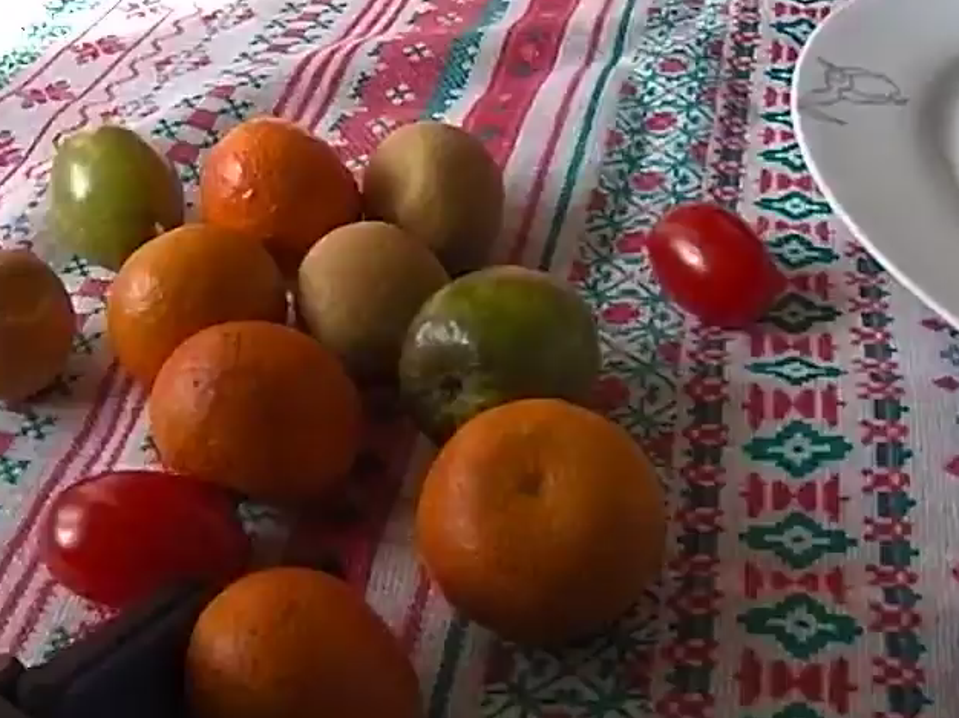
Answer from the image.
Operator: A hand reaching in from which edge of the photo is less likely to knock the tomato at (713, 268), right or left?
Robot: left
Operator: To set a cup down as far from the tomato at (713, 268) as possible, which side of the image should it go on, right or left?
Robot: left
